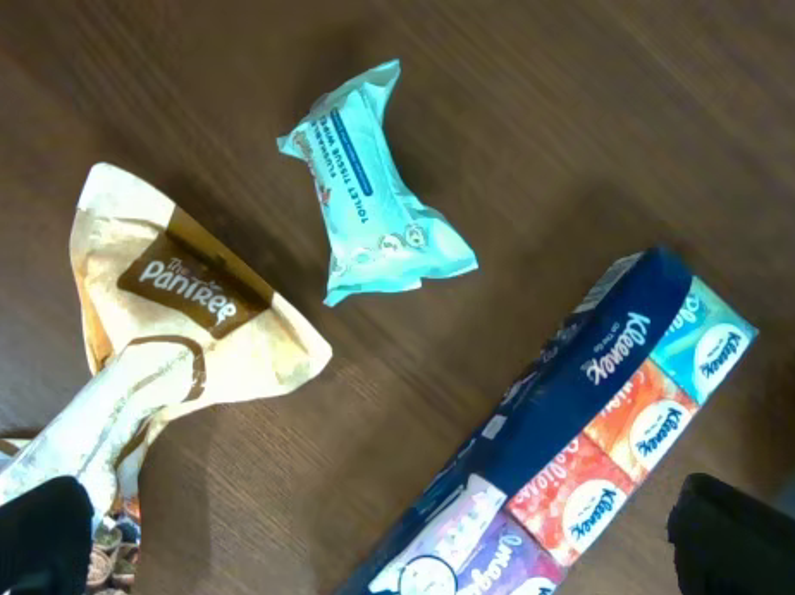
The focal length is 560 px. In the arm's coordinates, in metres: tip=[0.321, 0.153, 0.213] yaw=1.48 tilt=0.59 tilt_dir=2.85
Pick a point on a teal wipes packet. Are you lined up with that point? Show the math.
Teal wipes packet: at (396, 246)
Spot straight below the gripper: (347, 416)
Offset right in the image ≈ 0.021 m
Offset up in the image ≈ 0.088 m
Image right, in the arm's axes = (cos(yaw), sin(yaw)) = (cos(1.48), sin(1.48)) = (0.091, 0.996)
Image up, in the arm's axes = (-sin(yaw), cos(yaw)) = (-0.996, 0.091)
Move = offset right * image right + offset up * image up = 0.021 * (0.091, 0.996) + 0.088 * (-0.996, 0.091) = (-0.086, 0.029) m
Goal = tip + move = (0.321, 0.153) + (-0.086, 0.029) = (0.235, 0.182) m
Distance to move = sqrt((-0.086)^2 + 0.029^2) = 0.091 m
Lined up (within 0.02 m)? 0.091 >= 0.02, so no
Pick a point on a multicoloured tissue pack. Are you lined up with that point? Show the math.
Multicoloured tissue pack: at (523, 499)
Spot straight below the gripper: (347, 416)
Offset right in the image ≈ 0.084 m
Offset up in the image ≈ -0.036 m
Image right, in the arm's axes = (cos(yaw), sin(yaw)) = (cos(1.48), sin(1.48)) = (0.091, 0.996)
Image up, in the arm's axes = (-sin(yaw), cos(yaw)) = (-0.996, 0.091)
Move = offset right * image right + offset up * image up = 0.084 * (0.091, 0.996) + (-0.036) * (-0.996, 0.091) = (0.043, 0.080) m
Goal = tip + move = (0.321, 0.153) + (0.043, 0.080) = (0.364, 0.233) m
Distance to move = sqrt(0.043^2 + 0.080^2) = 0.091 m
Lined up (within 0.02 m)? 0.091 >= 0.02, so no
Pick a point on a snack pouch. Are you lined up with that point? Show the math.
Snack pouch: at (202, 343)
Spot straight below the gripper: (347, 416)
Offset right in the image ≈ -0.073 m
Offset up in the image ≈ 0.038 m
Image right, in the arm's axes = (cos(yaw), sin(yaw)) = (cos(1.48), sin(1.48)) = (0.091, 0.996)
Image up, in the arm's axes = (-sin(yaw), cos(yaw)) = (-0.996, 0.091)
Move = offset right * image right + offset up * image up = -0.073 * (0.091, 0.996) + 0.038 * (-0.996, 0.091) = (-0.044, -0.069) m
Goal = tip + move = (0.321, 0.153) + (-0.044, -0.069) = (0.277, 0.084) m
Distance to move = sqrt((-0.044)^2 + (-0.069)^2) = 0.082 m
Lined up (within 0.02 m)? 0.082 >= 0.02, so no
